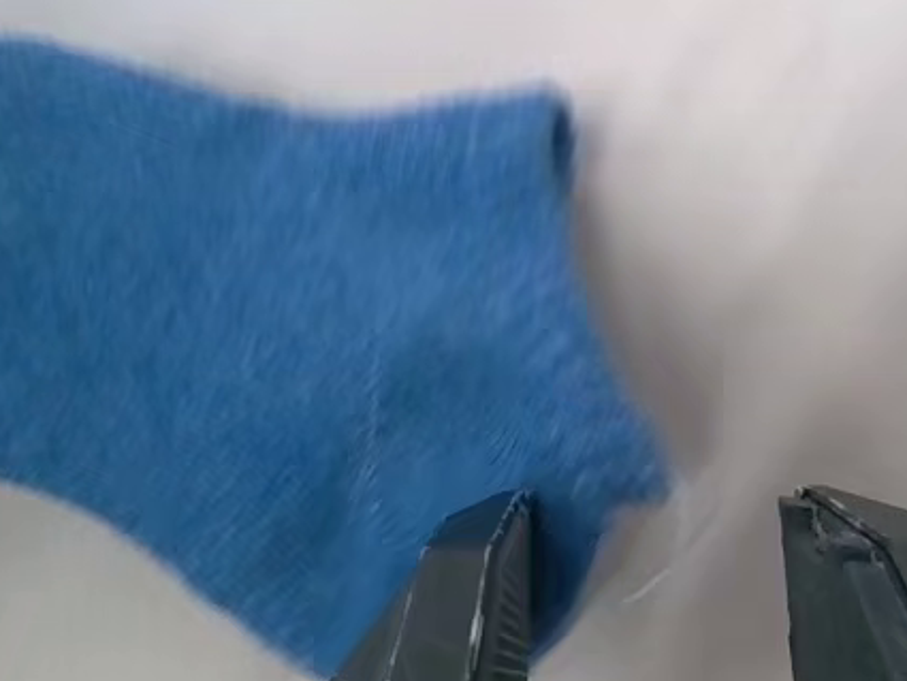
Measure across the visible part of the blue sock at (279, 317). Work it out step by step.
True size ≈ 7.3 cm
Opposite edges: (248, 629), (300, 111)
Size in the image = sqrt((300 - 248)^2 + (629 - 111)^2) = 521 px
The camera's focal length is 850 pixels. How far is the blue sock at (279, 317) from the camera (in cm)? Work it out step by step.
Depth = focal length * true size / size in the image = 850 * 7.3 / 521 = 11.9 cm
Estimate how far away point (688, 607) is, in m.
0.107
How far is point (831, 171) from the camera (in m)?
0.126
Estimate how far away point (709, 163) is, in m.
0.132
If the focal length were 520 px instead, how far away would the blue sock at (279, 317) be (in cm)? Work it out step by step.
Depth = focal length * true size / size in the image = 520 * 7.3 / 521 = 7.3 cm
